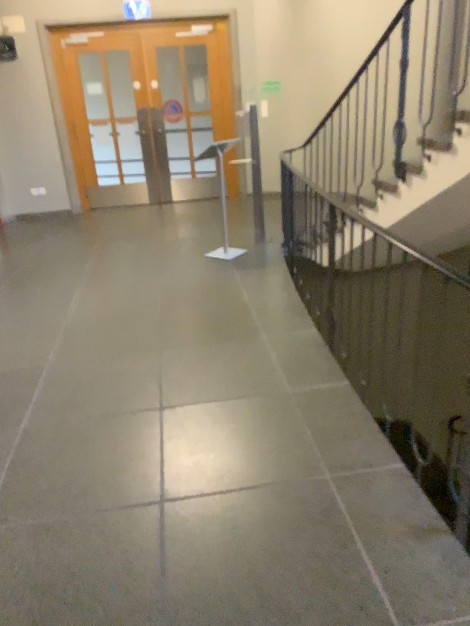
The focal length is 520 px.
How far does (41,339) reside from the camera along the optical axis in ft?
11.5

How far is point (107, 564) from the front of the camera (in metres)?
1.78

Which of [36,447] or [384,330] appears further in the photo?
[36,447]

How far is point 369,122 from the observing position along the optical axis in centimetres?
382

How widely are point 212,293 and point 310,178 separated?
137 cm

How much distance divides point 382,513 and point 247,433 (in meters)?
0.72

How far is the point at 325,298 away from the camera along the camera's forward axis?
3.24m

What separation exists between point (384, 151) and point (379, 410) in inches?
83.8

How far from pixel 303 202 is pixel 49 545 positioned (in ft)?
7.93

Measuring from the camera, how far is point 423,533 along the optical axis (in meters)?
1.82

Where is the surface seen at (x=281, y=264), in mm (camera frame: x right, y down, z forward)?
(428, -379, 4656)

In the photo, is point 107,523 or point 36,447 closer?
point 107,523

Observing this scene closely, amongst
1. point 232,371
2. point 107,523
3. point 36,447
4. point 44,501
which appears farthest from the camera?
point 232,371

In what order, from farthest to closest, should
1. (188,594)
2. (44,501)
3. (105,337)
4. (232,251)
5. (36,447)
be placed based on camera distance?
(232,251)
(105,337)
(36,447)
(44,501)
(188,594)

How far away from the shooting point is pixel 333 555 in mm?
1757

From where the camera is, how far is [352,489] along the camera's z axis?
2.04 meters

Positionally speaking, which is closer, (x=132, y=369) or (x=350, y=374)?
(x=350, y=374)

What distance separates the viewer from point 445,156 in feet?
9.92

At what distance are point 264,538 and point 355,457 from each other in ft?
1.89

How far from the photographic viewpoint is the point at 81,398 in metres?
2.78

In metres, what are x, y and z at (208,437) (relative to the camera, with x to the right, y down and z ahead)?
(-0.12, 0.61, 2.40)

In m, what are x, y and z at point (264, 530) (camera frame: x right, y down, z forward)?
(0.11, 0.81, 1.88)

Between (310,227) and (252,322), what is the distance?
0.75 meters
